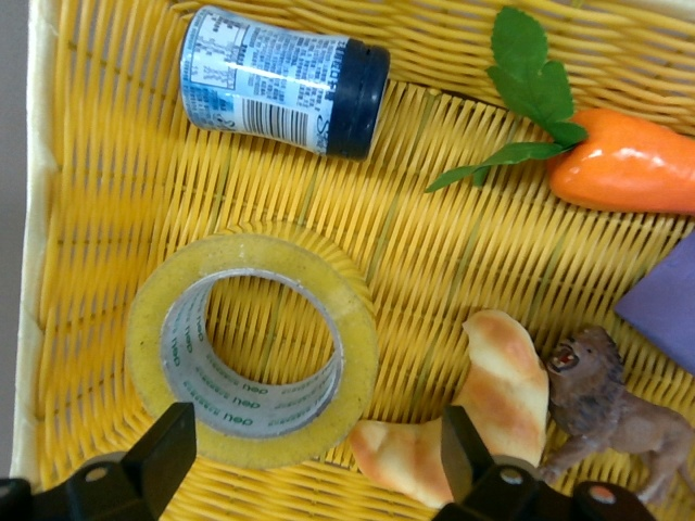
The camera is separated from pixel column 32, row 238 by 17.1 cm.
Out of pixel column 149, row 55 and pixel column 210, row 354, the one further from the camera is pixel column 210, row 354.
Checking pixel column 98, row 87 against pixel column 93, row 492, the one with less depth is pixel column 93, row 492.
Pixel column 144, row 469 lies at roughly 11.4 cm from the camera.
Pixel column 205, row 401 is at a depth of 20.5 cm.
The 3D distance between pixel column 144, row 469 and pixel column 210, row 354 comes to 11.8 cm.
